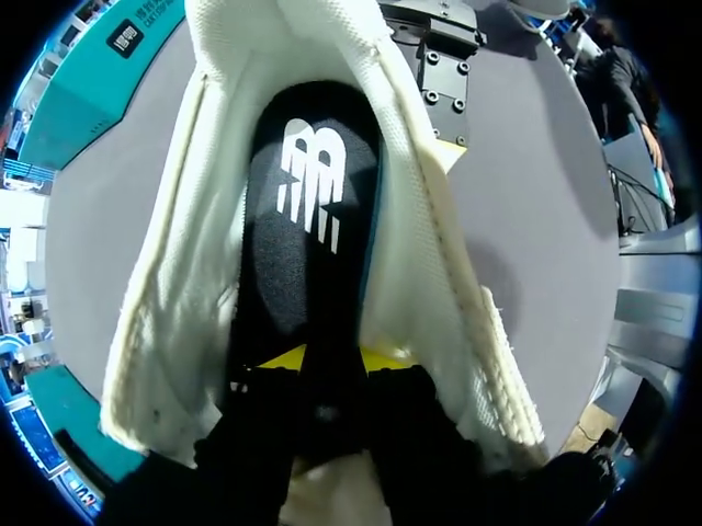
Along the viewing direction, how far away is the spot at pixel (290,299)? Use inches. 4.5 inches
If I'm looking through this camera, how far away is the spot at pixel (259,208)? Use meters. 0.109 meters
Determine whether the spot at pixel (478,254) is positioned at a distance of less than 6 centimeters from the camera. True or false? false
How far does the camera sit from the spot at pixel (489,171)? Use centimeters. 12.8 centimeters
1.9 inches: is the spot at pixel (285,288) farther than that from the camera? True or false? true
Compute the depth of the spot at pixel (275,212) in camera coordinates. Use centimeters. 11.0 centimeters
